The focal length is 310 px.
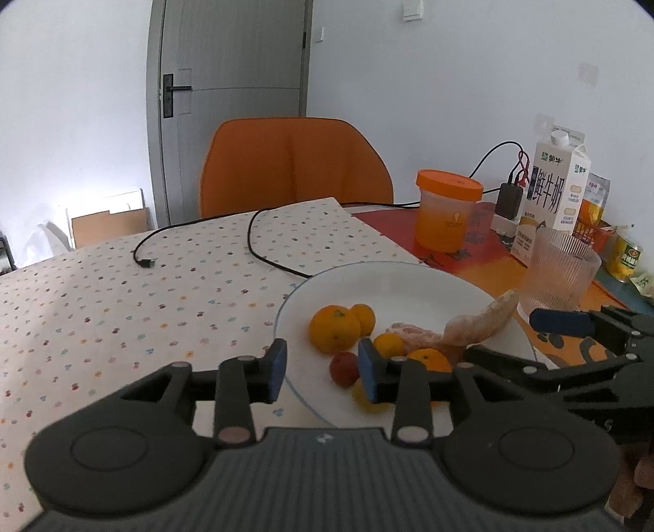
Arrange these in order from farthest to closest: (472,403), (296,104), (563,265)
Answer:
(296,104) > (563,265) > (472,403)

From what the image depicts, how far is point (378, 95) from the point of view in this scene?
41.86 inches

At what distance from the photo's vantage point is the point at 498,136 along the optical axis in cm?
69.4

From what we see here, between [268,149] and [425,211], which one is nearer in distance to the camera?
[425,211]

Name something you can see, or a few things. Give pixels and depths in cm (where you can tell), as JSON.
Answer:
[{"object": "long pomelo segment", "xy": [482, 323], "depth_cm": 20.5}, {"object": "ribbed glass", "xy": [562, 270]}, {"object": "orange-lidded jar", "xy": [447, 213], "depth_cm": 39.7}, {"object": "orange chair", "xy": [294, 163], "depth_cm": 70.8}, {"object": "white plate", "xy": [408, 282], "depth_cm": 29.3}, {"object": "red fruit", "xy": [344, 368], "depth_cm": 20.1}]

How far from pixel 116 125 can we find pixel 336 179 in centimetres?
123.3

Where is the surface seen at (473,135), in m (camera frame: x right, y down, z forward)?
(0.442, -0.412, 0.766)

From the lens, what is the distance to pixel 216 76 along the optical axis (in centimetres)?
124.1

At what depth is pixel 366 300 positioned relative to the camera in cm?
28.0

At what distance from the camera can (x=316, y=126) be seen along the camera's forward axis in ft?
2.340

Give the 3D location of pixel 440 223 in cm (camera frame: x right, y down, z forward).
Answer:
(16.3, -7.2, 41.0)

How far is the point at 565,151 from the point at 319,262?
0.381m

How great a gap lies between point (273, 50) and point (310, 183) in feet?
3.804

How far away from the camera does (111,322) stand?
9.62 inches

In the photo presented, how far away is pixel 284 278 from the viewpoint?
0.330 metres

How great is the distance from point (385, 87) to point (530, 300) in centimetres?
104.7

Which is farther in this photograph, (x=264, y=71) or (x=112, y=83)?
(x=264, y=71)

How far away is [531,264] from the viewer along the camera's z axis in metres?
0.281
